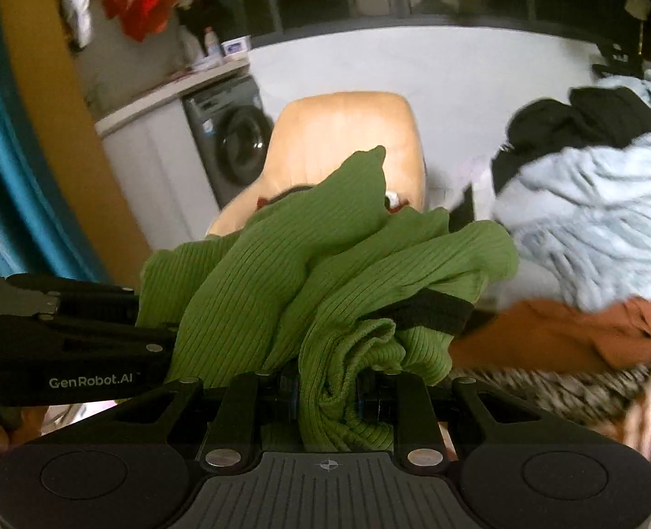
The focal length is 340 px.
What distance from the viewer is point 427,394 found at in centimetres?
8.0

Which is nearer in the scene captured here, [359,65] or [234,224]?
[234,224]

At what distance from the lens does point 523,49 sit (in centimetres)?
111.2

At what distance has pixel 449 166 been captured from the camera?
164.9 cm

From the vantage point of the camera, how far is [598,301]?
0.303 metres

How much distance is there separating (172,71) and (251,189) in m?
1.340

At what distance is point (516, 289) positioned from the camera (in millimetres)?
408

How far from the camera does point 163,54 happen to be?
59.72 inches

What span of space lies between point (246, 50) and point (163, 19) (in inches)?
20.38

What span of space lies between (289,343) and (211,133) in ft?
5.144

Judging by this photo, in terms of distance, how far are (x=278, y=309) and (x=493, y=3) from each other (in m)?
1.709

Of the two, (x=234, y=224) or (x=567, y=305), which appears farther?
(x=234, y=224)

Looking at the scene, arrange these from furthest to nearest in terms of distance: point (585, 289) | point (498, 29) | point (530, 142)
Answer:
point (498, 29) > point (530, 142) > point (585, 289)

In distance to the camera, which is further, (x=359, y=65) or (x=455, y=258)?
(x=359, y=65)

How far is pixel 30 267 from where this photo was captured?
79.0cm

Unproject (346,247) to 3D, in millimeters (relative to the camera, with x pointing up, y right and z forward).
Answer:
(6, 7, 116)

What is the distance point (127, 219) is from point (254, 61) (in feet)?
3.553

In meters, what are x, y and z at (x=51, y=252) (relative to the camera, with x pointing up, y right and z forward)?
(0.047, -0.854, 0.823)

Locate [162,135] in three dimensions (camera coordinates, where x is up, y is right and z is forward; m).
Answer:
(0.590, -0.737, 1.359)

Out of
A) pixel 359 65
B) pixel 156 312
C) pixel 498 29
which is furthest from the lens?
pixel 359 65

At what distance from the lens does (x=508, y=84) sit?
1244 mm

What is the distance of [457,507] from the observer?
0.041 metres

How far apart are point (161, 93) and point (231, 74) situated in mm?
419
